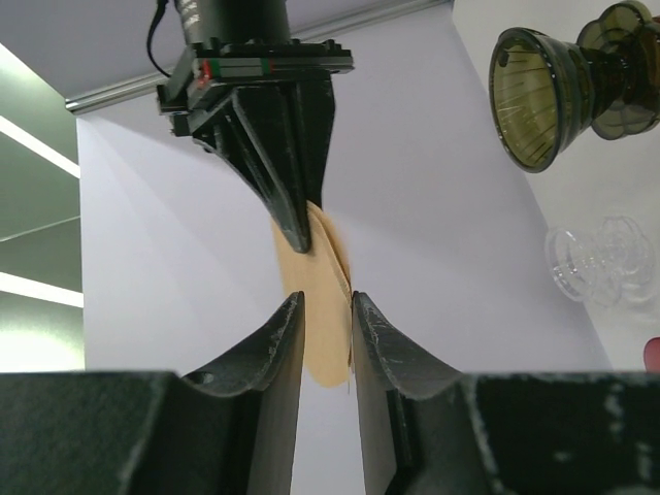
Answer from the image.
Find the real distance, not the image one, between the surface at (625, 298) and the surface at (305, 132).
590 mm
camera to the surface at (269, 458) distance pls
75 mm
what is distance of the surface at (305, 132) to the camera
187 mm
